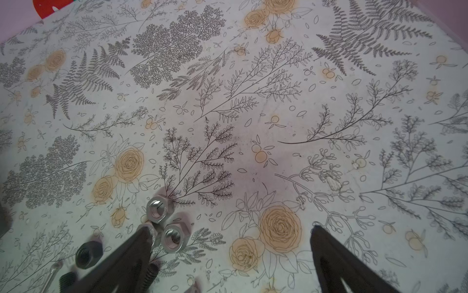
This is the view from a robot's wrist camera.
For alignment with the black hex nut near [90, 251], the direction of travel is left.
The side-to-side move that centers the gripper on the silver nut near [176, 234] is 5.7 cm to the left.
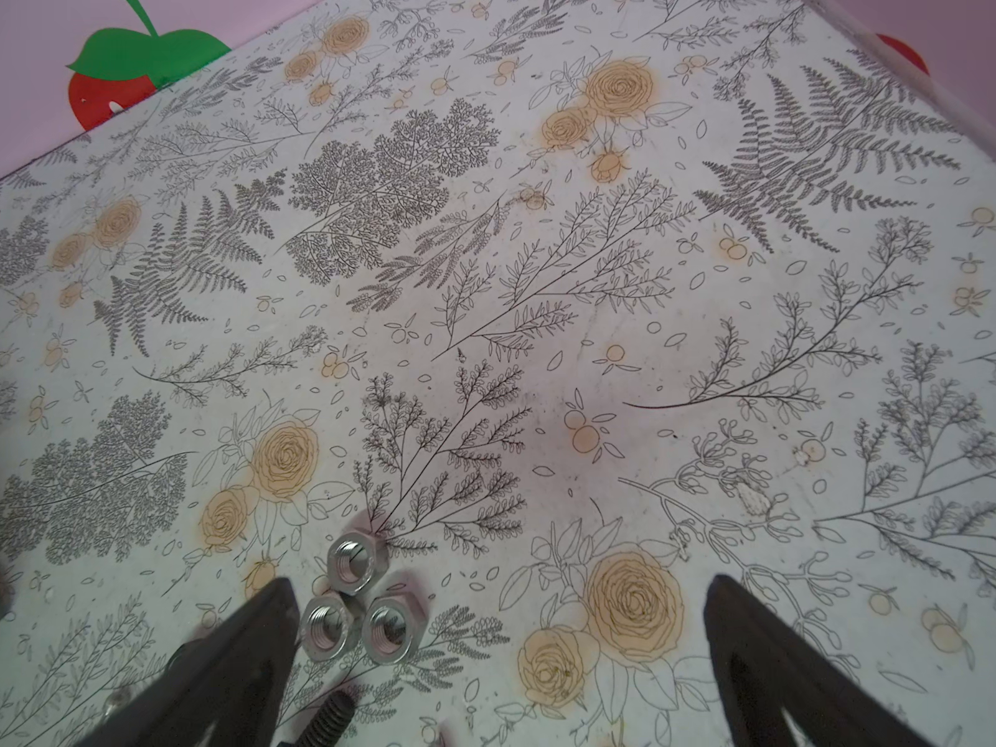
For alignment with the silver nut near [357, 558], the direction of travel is left.
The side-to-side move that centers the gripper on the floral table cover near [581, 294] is 4.1 cm to the right.
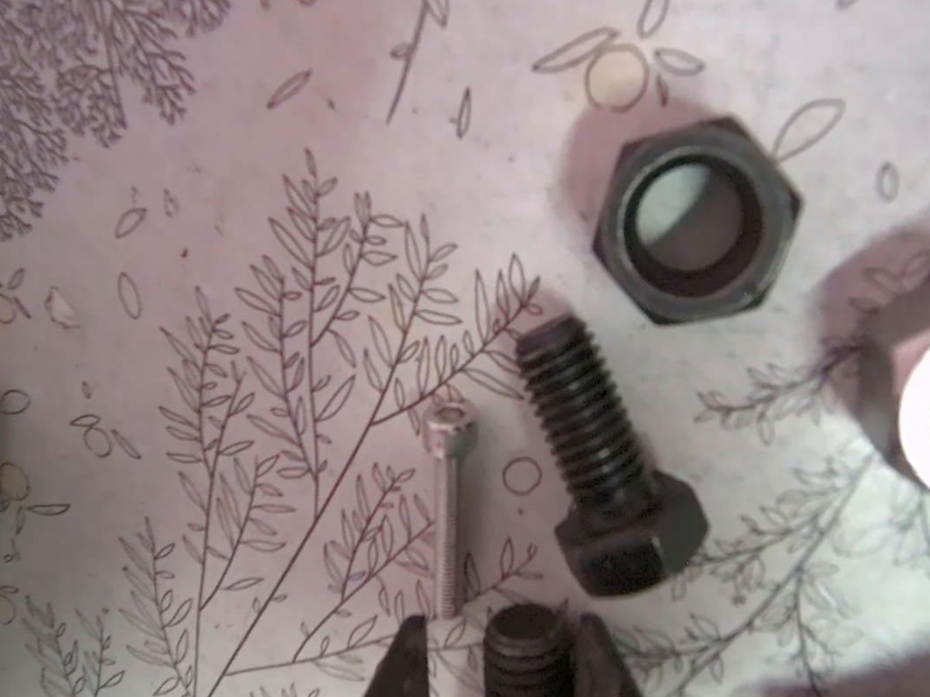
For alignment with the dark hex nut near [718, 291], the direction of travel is right.
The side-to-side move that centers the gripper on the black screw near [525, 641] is 0.2 cm to the right.
